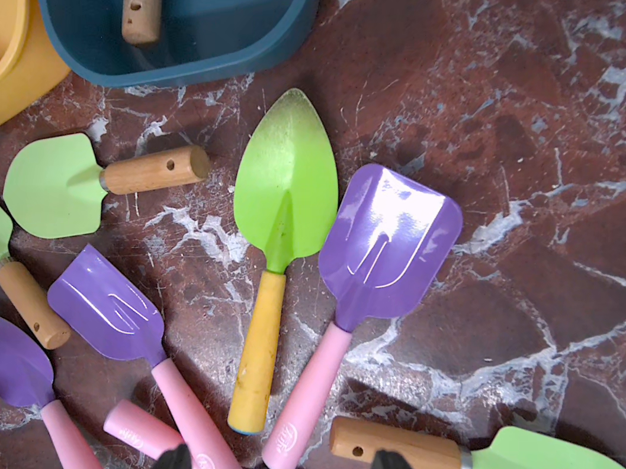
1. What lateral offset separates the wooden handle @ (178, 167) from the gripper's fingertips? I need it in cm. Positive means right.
-6.6
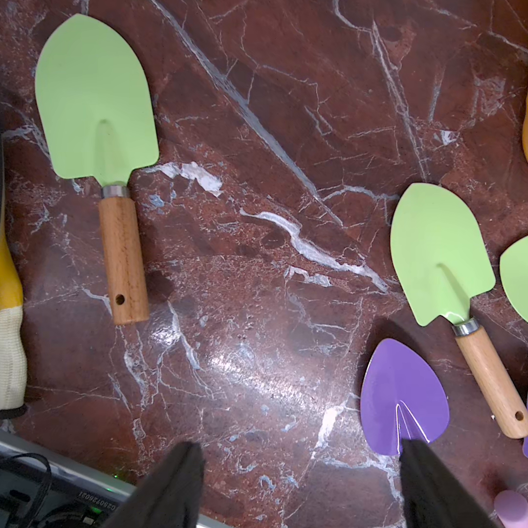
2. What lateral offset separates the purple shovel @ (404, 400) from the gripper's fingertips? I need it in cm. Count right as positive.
8.4
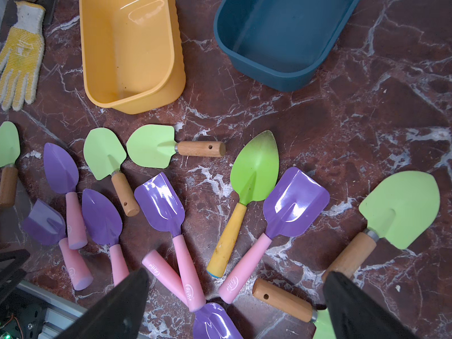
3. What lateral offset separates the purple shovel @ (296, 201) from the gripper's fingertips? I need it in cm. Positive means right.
8.7
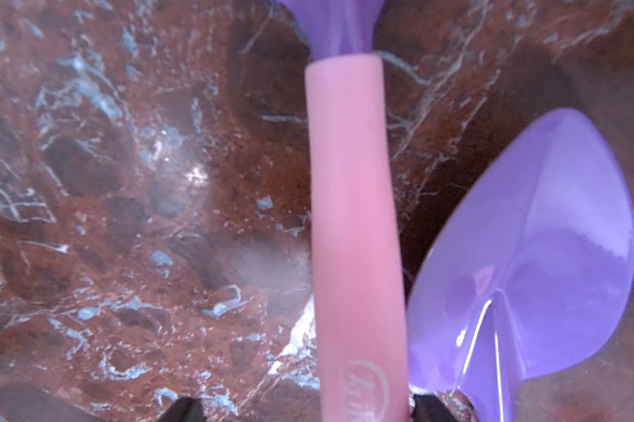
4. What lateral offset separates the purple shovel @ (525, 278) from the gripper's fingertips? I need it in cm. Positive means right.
6.5
